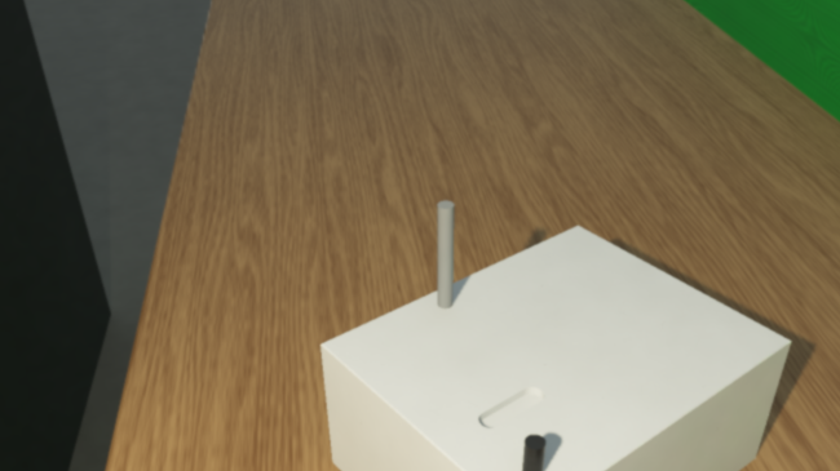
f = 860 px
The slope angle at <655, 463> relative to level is 90 degrees.
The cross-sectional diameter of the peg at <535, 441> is 0.7 centimeters.
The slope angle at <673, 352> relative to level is 0 degrees.
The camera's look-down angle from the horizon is 31 degrees.
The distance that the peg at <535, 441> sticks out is 1.4 centimeters.
